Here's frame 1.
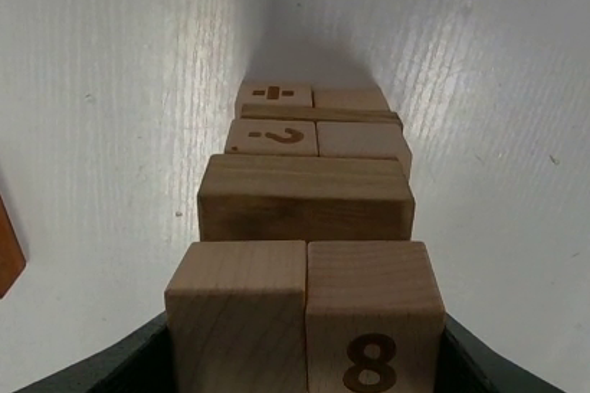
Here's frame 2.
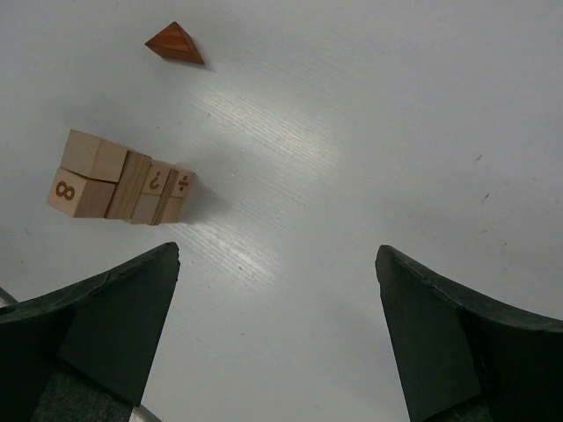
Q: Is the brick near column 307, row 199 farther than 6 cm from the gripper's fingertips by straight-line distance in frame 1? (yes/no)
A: no
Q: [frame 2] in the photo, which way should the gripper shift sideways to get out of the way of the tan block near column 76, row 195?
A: right
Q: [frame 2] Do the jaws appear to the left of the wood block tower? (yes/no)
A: no
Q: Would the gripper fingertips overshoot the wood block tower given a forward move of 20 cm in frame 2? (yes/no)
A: yes
